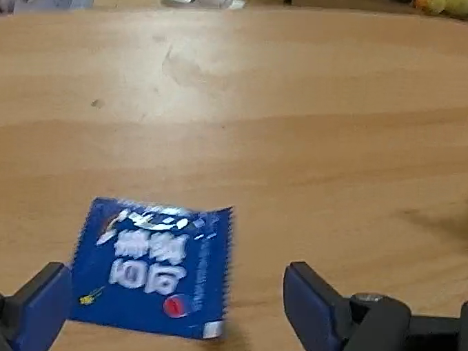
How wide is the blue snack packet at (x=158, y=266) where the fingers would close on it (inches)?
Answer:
2.4in
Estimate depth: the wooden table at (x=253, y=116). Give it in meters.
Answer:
0.283m
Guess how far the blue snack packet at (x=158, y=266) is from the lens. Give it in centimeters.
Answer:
19.8cm
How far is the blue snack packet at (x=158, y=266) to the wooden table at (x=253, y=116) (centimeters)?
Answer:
11.8cm
